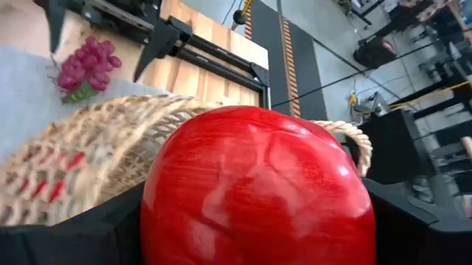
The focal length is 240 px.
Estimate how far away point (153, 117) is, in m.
0.193
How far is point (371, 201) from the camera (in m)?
0.076
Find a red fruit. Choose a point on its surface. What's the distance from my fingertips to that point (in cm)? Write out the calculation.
Where the fingertips would meet: pixel (257, 175), depth ≈ 10.9 cm
Red fruit: pixel (256, 199), depth ≈ 6.2 cm
Forward = object depth - fingertip depth = 6.2 - 10.9 = -4.7 cm
Right of the fingertips ≈ -0.5 cm
Down from the fingertips ≈ -0.2 cm
Straight-line distance = √(forward² + right² + down²) = √((-4.7)² + (-0.5)² + (-0.2)²) = 4.7 cm
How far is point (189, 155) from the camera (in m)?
0.069
